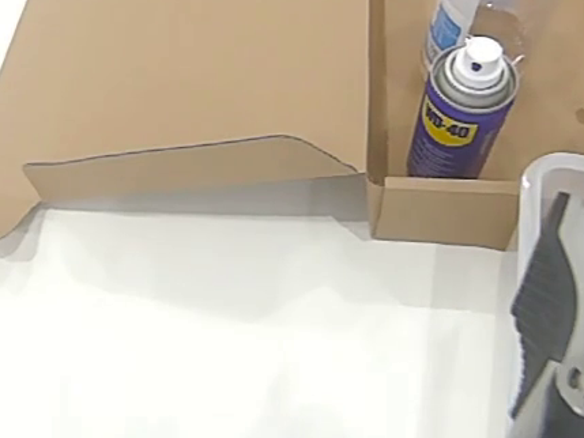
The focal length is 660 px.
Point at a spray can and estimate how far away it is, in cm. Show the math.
Pixel: (473, 86)
Endpoints: (423, 99), (503, 121)
Size in the image = √((503 − 423)² + (121 − 99)²) = 83 px
True size ≈ 4.1 cm
Depth = focal length × true size ÷ size in the image = 660 × 4.1 ÷ 83 = 32.6 cm
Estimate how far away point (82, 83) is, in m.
0.45
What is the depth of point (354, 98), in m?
0.36
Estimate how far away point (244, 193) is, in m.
0.41
